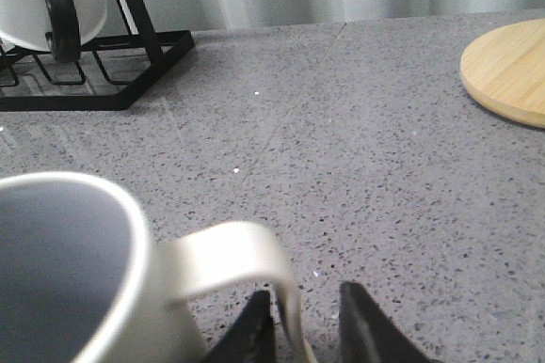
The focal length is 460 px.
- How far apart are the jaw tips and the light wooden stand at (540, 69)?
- I'd put it at 24.0 cm.
